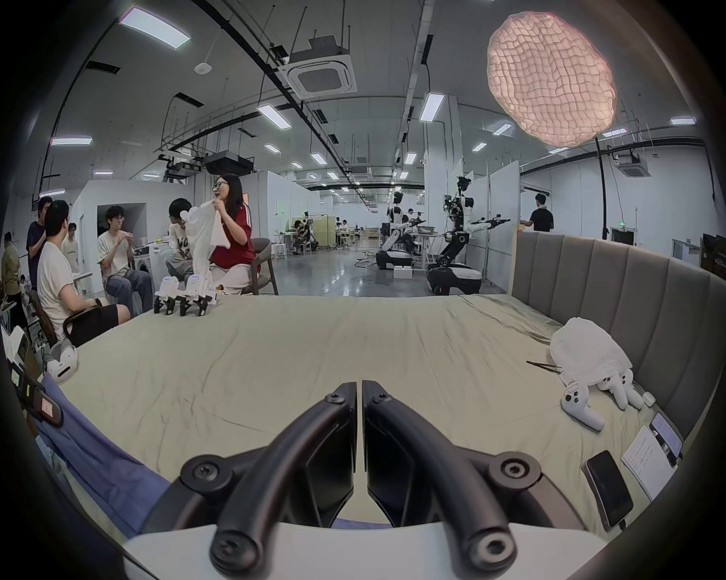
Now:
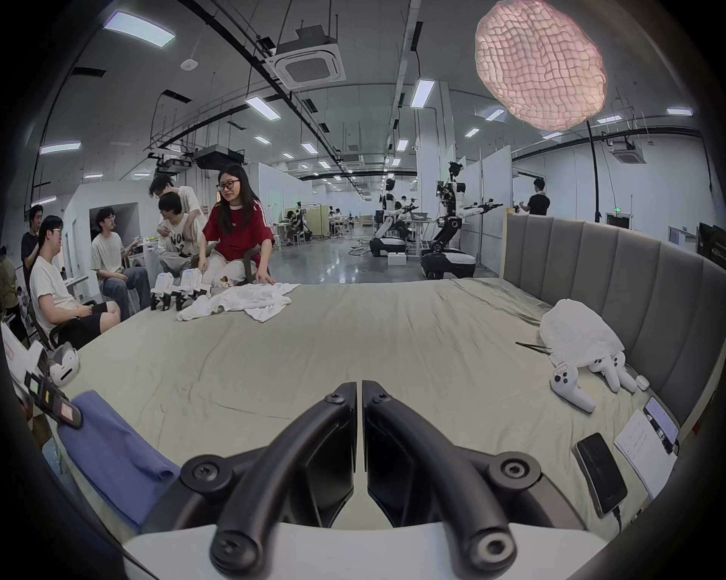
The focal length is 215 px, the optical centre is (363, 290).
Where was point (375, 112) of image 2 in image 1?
[384, 125]
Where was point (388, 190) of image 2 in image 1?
[396, 203]
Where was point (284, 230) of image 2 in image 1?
[290, 239]
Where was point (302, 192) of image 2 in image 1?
[309, 202]
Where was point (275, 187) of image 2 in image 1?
[283, 196]
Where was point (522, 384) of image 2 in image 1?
[533, 404]
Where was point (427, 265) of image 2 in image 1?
[433, 280]
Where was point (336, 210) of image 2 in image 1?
[343, 221]
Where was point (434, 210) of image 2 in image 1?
[441, 225]
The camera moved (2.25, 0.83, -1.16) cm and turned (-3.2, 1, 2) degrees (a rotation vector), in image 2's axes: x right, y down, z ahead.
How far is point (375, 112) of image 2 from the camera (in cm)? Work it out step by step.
In image 1: (384, 125)
Lens distortion: too large to triangulate
Estimated depth ≈ 536.4 cm
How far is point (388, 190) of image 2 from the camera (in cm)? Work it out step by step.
In image 1: (396, 203)
Lens distortion: too large to triangulate
Estimated depth ≈ 390.9 cm
